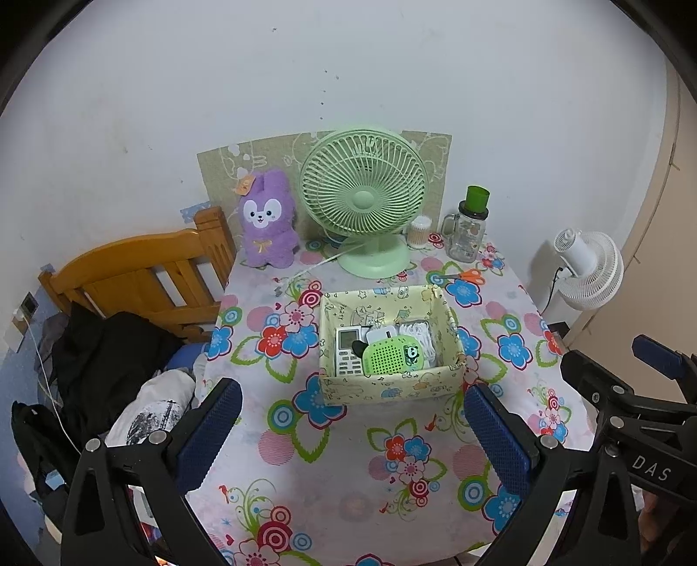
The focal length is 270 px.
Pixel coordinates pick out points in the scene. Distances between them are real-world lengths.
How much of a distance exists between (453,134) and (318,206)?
1.261ft

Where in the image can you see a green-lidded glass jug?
[468,227]

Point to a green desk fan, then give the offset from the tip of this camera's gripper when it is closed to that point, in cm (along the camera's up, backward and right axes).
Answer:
(363, 209), offset (18.9, -28.6, 2.1)

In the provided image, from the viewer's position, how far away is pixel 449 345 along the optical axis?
37.6 cm

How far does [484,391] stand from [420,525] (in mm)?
316

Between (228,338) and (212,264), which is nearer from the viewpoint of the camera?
(228,338)

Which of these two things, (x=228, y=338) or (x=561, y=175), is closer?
(x=228, y=338)

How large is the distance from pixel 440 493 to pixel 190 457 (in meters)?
0.361

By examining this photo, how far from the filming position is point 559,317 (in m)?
1.199

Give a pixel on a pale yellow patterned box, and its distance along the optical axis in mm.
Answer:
[392, 385], 335 mm

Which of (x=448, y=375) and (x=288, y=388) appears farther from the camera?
(x=288, y=388)

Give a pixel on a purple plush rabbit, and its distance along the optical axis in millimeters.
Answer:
(265,222), 541 millimeters

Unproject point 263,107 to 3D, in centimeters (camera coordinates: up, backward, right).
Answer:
(40.9, -42.6, -18.3)

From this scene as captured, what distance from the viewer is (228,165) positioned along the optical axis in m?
0.509

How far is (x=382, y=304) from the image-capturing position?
436 millimetres

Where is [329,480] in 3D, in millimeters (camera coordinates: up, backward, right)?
(-247, -315, -31)

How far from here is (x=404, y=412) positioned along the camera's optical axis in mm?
384

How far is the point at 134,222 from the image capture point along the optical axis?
1.795 feet

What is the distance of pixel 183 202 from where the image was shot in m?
0.547

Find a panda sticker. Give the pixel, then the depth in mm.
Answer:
[412, 354], 379 mm

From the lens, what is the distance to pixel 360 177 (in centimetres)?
37.0

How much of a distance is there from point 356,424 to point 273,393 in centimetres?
14.4
